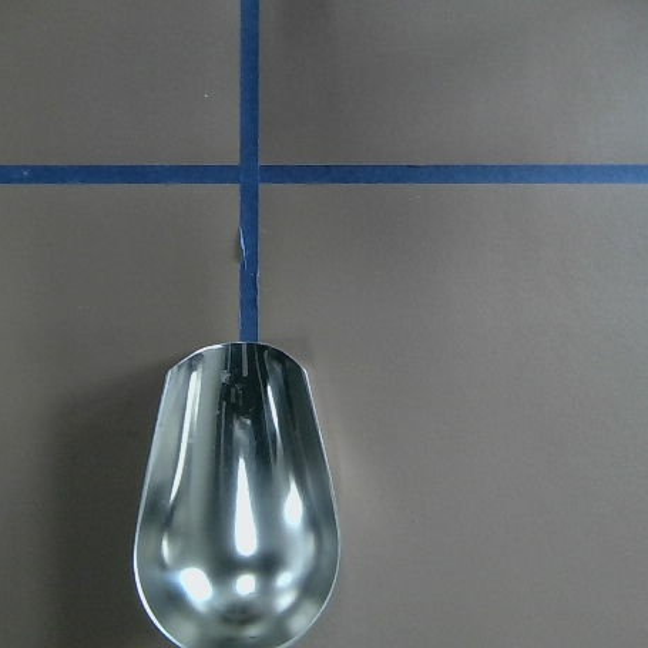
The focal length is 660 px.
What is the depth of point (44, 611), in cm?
34.9
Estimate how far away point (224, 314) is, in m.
0.351
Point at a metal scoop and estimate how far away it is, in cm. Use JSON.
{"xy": [237, 540], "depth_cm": 32.7}
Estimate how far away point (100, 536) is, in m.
0.350
